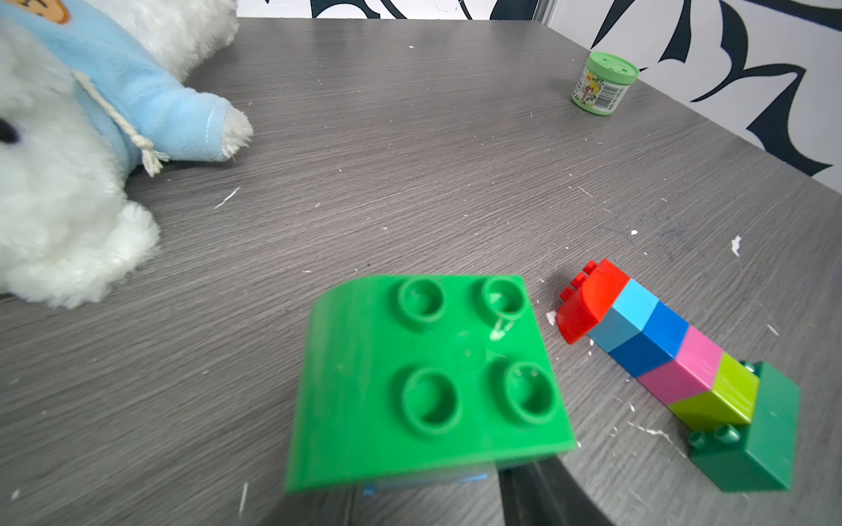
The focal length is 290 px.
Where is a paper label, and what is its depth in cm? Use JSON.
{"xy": [598, 92], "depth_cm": 39.7}
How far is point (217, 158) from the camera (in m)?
0.206
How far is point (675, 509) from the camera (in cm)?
14.4
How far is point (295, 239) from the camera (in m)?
0.199
